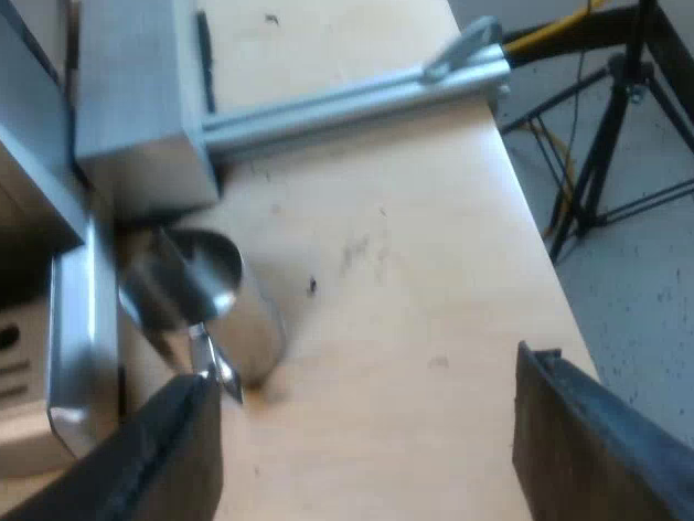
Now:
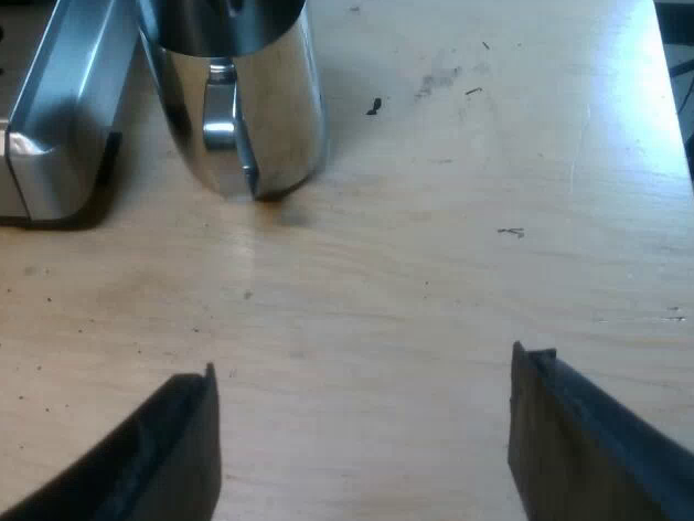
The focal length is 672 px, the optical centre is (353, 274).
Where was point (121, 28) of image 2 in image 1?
[105, 289]
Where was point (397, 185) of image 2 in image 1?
[346, 348]
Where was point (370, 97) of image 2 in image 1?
[305, 279]
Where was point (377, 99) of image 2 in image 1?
[312, 279]
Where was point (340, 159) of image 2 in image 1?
[297, 338]
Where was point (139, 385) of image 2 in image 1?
out of view
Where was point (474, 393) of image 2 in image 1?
[444, 503]
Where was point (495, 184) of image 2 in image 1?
[418, 327]
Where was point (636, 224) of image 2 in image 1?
[527, 332]
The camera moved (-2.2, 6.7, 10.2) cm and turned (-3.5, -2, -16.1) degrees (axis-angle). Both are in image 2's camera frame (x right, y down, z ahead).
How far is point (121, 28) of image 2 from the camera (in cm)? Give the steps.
Match in image 1: (105, 289)
Lens distortion: small
With the camera's turn undone = (105, 289) rotated by (3.5, 2, 16.1) degrees = (141, 183)
Parallax in y = 183 - 28 = 155 px
Pixels from centre = 183 - 274 = -91 px
Depth = (focal length · move down - pixels from centre · move ahead) / parallax = (672 · 6.7 - (-91) · 10.2) / 155 = (4502.4 - (-928.2)) / 155 = 5430.6 / 155 = 35.0 cm
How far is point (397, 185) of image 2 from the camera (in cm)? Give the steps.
Match in image 1: (346, 348)
Lens distortion: small
With the camera's turn undone = (346, 348) rotated by (3.5, 2, 16.1) degrees = (355, 306)
Parallax in y = 306 - 185 = 121 px
Pixels from centre = 306 - 274 = 32 px
Depth = (focal length · move down - pixels from centre · move ahead) / parallax = (672 · 6.7 - 32 · 10.2) / 121 = (4502.4 - 326.4) / 121 = 4176 / 121 = 34.5 cm
